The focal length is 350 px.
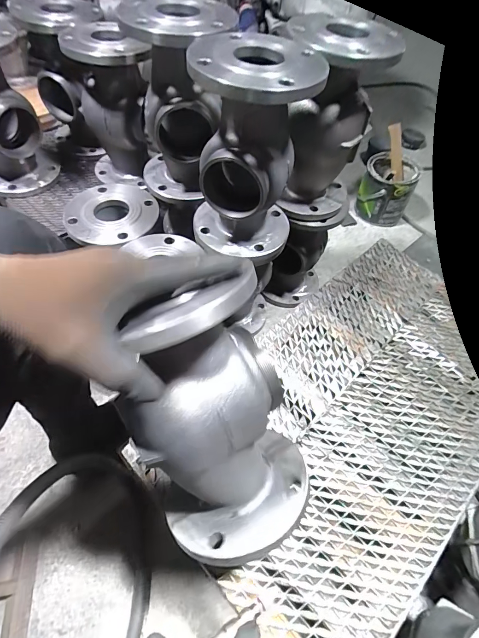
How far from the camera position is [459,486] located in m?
0.507

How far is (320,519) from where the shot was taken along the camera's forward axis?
1.542 ft

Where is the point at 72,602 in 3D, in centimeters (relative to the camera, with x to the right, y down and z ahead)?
(-26.7, 45.3, 55.2)

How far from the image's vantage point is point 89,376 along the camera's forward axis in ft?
0.755

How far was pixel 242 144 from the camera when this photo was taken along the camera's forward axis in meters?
0.486

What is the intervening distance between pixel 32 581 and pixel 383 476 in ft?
1.894

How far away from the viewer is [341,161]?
627 millimetres

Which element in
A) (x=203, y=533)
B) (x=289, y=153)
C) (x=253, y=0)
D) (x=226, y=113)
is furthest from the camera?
(x=253, y=0)

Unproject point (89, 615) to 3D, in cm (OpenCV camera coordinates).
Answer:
(-23.7, 46.8, 54.6)

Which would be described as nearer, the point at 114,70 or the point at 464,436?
the point at 464,436

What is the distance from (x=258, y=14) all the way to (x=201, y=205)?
2.844 ft

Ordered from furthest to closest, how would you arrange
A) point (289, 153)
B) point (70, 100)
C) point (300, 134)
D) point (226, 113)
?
point (70, 100) → point (300, 134) → point (289, 153) → point (226, 113)

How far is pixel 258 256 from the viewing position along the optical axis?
2.033 ft

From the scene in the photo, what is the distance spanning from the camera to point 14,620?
52.0 cm

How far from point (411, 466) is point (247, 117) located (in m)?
0.548

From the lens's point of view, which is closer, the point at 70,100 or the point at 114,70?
the point at 114,70

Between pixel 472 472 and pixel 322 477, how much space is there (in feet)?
0.754

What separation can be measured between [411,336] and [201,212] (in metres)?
0.464

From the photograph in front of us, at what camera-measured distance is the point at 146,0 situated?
1.857ft

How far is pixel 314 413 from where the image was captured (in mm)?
554

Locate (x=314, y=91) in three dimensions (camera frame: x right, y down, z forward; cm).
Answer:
(9.2, -27.7, 42.0)

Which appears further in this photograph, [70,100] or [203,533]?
[70,100]

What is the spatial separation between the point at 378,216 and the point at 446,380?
68.4 centimetres
